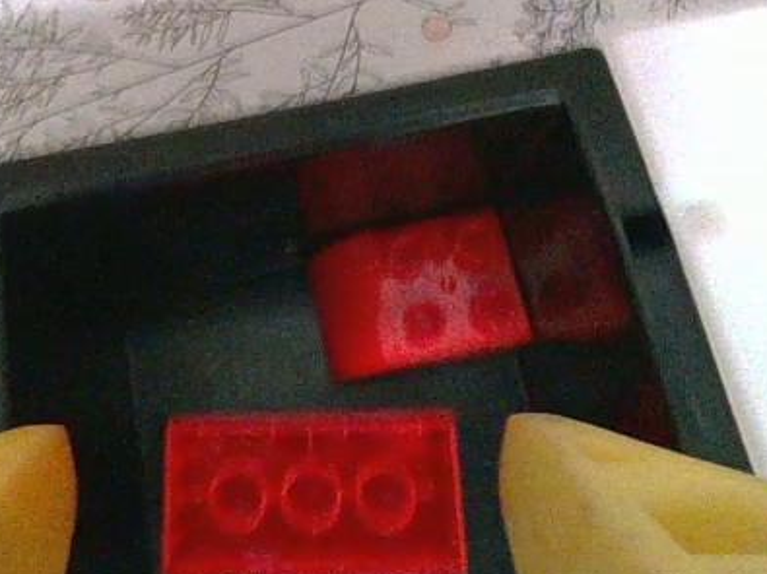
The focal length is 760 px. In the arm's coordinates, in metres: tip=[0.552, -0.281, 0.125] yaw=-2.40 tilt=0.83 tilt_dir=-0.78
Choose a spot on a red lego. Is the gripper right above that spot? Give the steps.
Red lego: at (315, 497)
Where the gripper would land: (304, 469)
Gap right in the picture ≈ 0.002 m
Gap up in the picture ≈ -0.006 m
Picture right, in the arm's axes = (cos(yaw), sin(yaw)) = (cos(-2.40), sin(-2.40)) = (-0.737, -0.675)
Picture up, in the arm's axes = (-sin(yaw), cos(yaw)) = (0.675, -0.737)
Move = gap right * picture right + gap up * picture up = 0.002 * (-0.737, -0.675) + (-0.006) * (0.675, -0.737) = (-0.006, 0.003) m
Target = tip + move = (0.552, -0.281) + (-0.006, 0.003) = (0.546, -0.278) m
Distance to move = sqrt((-0.006)^2 + 0.003^2) = 0.007 m
Lined up (within 0.02 m)? 0.007 < 0.02, so yes
